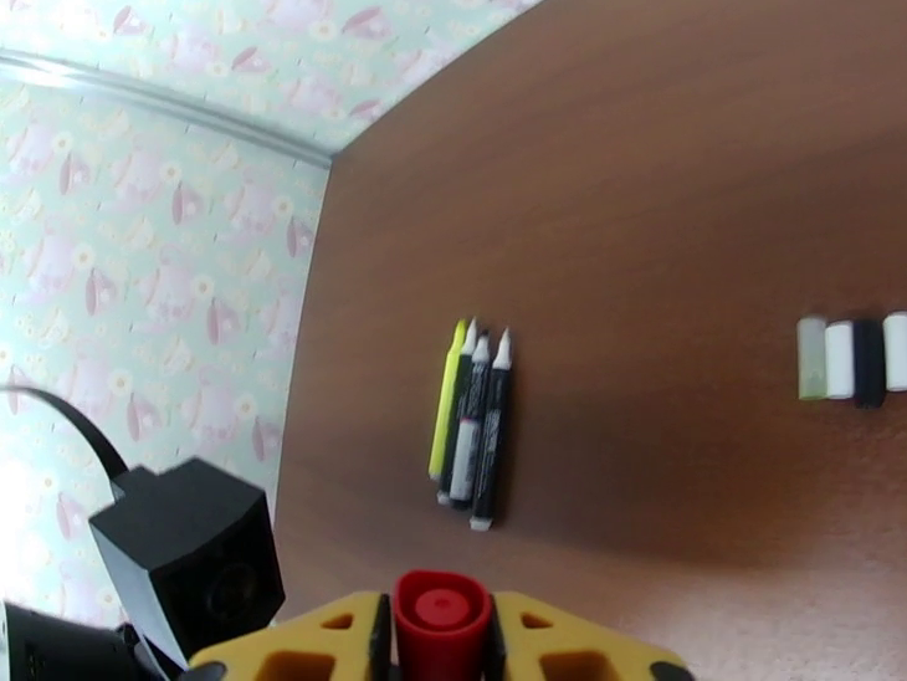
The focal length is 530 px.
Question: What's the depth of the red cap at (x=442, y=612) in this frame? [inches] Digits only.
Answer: 3.2

